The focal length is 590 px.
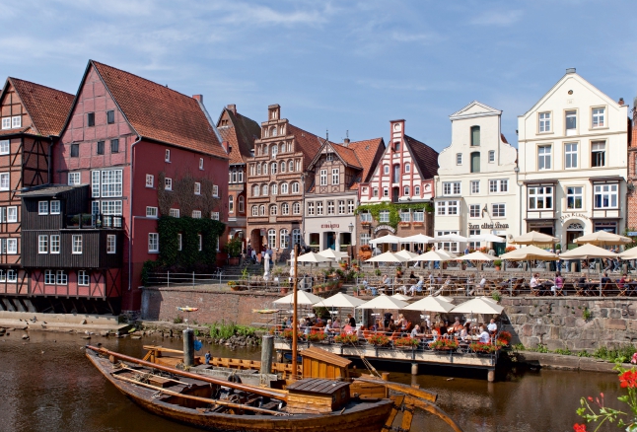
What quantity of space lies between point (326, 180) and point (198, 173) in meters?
11.4

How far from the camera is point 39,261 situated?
39527mm

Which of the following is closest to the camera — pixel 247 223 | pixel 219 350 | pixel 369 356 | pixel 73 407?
pixel 73 407

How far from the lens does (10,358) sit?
2938cm

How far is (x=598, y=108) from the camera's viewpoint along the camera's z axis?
39.6 m

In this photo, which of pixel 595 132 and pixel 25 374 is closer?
pixel 25 374

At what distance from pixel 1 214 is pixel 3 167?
10.7ft

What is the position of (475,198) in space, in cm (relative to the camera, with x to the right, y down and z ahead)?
(1172, -128, 4380)

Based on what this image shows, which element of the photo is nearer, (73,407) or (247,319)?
(73,407)

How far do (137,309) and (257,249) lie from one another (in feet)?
63.0

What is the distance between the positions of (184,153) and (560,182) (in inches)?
1067

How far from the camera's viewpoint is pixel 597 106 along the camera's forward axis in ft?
130

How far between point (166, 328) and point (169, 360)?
532 inches

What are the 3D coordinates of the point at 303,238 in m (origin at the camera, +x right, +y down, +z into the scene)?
(-1.34, 1.98, 52.84)

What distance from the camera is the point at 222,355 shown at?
3008 cm

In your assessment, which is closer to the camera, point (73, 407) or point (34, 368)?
point (73, 407)

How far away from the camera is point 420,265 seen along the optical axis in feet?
122

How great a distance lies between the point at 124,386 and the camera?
20654mm

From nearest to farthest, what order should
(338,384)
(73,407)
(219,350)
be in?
(338,384)
(73,407)
(219,350)

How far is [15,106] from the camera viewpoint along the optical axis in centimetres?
4322

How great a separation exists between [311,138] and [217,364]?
1512 inches

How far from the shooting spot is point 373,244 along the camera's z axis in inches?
1603

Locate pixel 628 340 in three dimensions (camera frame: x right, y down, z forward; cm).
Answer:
(1346, 542, 2512)
